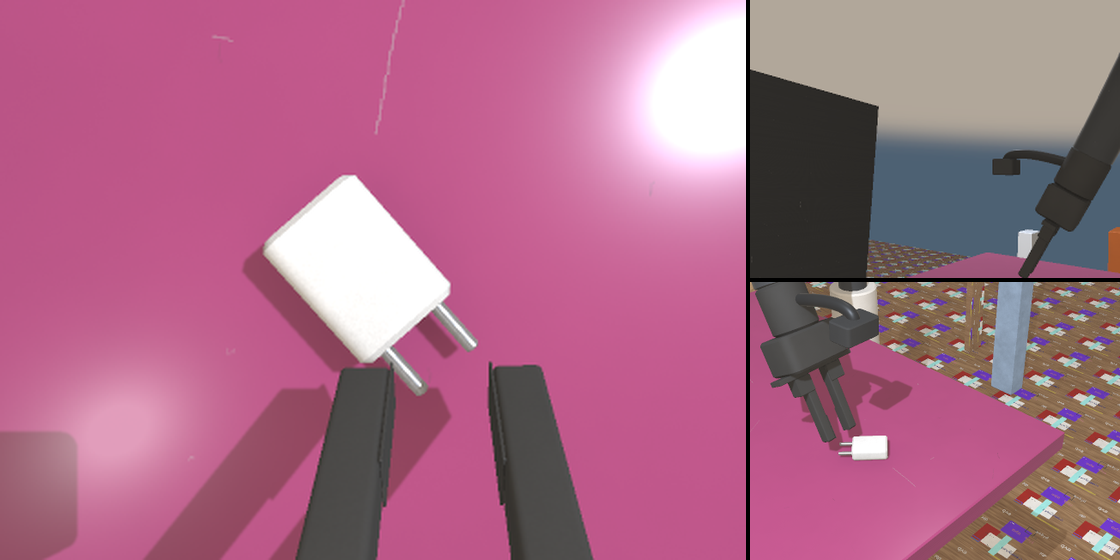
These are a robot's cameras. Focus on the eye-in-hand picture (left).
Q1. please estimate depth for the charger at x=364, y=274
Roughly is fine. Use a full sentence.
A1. From where the picture was taken, the charger at x=364, y=274 is about 15 cm away.

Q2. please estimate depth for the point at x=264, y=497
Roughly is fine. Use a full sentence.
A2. From where the picture was taken, the point at x=264, y=497 is about 17 cm away.

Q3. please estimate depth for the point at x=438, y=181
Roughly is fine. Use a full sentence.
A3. From where the picture was taken, the point at x=438, y=181 is about 16 cm away.

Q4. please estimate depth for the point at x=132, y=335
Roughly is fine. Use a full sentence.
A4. From where the picture was taken, the point at x=132, y=335 is about 17 cm away.

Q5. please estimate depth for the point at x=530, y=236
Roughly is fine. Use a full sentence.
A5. From where the picture was taken, the point at x=530, y=236 is about 16 cm away.

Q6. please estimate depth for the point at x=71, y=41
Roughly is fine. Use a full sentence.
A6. From where the picture was taken, the point at x=71, y=41 is about 17 cm away.

